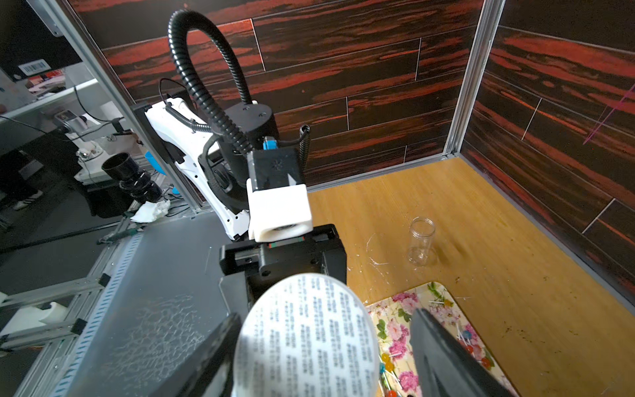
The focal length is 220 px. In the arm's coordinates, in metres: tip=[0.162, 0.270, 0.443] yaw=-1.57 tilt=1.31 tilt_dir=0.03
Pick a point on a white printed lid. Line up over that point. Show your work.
White printed lid: pixel (306, 337)
Where the gripper would land: below the picture
Error right in the picture ≈ -0.006 m
Error up in the picture ≈ -0.008 m (measured parallel to the ground, though from here the point appears above the landing spot)
Picture right, in the arm's axes = (cos(yaw), sin(yaw)) = (cos(-1.57), sin(-1.57)) = (0.001, -1.000)
Picture up, in the arm's axes = (-sin(yaw), cos(yaw)) = (1.000, 0.001)
Move = error right × picture right + error up × picture up = -0.006 × (0.001, -1.000) + (-0.008) × (1.000, 0.001) = (-0.008, 0.006) m
New position = tip + move = (0.162, 0.270) + (-0.008, 0.006) = (0.154, 0.276) m
Length of the move = √((-0.008)² + 0.006²) = 0.010 m
Already lined up (within 0.02 m)? 0.010 < 0.02, so yes
